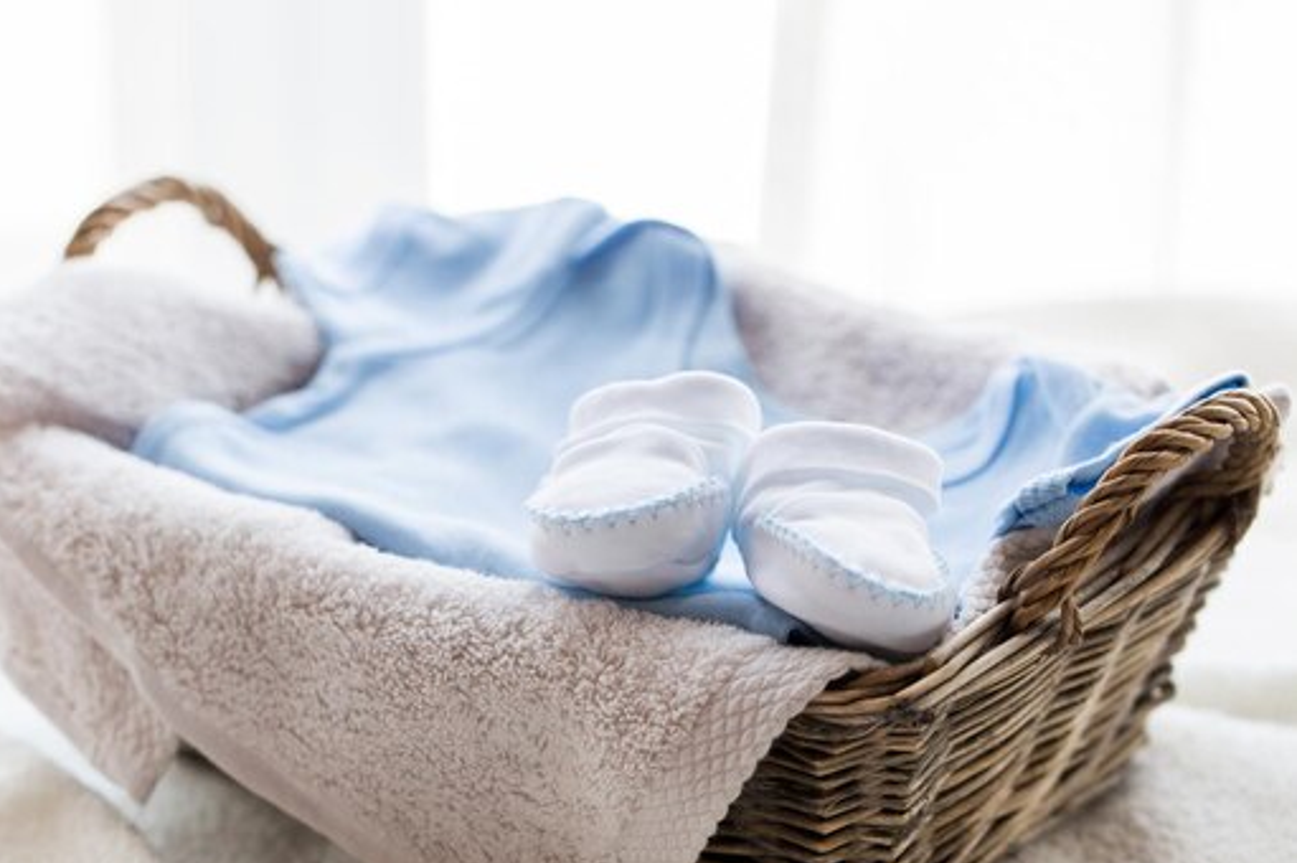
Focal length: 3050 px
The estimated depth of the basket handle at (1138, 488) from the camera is 38.9 inches.
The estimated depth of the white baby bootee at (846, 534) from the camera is 38.6 inches.
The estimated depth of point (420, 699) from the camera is 41.1 inches.
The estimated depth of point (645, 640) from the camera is 39.4 inches.
